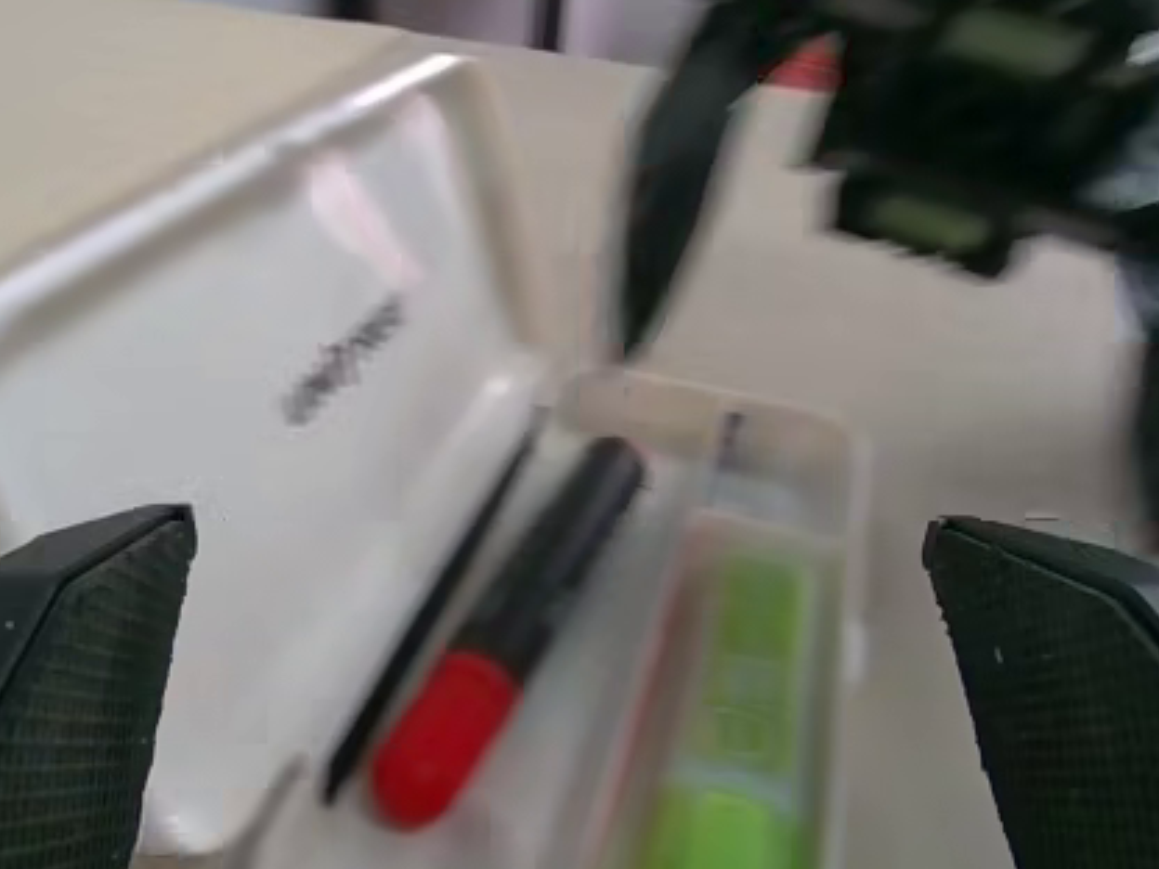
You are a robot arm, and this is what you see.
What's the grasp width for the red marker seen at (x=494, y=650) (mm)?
Close to 18 mm.
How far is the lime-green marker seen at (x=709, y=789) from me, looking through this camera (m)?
About 0.20 m from the camera.
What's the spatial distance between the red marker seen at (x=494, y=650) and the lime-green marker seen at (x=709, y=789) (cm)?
Estimated: 5 cm.
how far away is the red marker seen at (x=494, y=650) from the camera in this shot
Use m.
About 0.22 m from the camera.
